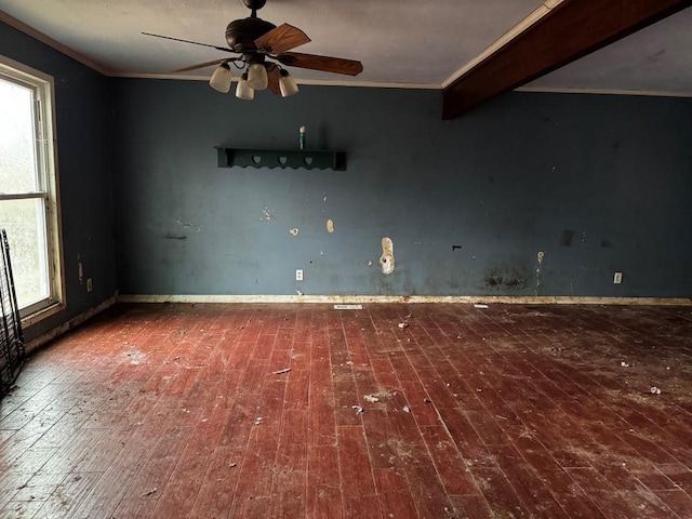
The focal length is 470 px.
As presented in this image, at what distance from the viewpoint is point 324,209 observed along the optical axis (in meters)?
5.11

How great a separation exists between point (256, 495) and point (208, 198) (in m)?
3.66

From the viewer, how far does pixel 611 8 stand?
2367mm

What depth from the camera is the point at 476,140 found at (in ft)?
16.9

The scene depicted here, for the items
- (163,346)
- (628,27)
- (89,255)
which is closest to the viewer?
(628,27)

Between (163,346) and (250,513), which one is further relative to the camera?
(163,346)

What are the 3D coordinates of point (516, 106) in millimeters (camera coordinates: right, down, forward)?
(1879, -1688, 5137)

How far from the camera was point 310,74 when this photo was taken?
15.1ft

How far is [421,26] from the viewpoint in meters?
3.24

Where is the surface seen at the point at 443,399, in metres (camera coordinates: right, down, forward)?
(0.60, 0.87, 2.88)

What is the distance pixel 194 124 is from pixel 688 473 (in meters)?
4.86

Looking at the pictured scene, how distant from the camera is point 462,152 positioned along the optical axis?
17.0 feet

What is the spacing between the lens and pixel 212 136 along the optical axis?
16.2ft

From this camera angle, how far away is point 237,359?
3.47m

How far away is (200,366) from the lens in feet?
10.9

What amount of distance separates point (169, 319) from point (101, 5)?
8.73 feet

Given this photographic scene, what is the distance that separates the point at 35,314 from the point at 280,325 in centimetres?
195

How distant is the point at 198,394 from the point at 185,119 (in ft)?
10.4

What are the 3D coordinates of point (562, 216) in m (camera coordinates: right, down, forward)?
(2.46, -0.49, 5.29)

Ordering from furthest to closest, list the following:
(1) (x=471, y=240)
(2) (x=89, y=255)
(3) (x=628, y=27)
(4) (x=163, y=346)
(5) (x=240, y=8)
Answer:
1. (1) (x=471, y=240)
2. (2) (x=89, y=255)
3. (4) (x=163, y=346)
4. (5) (x=240, y=8)
5. (3) (x=628, y=27)

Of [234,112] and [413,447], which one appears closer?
[413,447]

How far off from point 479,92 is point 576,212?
6.74 feet

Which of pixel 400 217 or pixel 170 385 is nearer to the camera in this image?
pixel 170 385
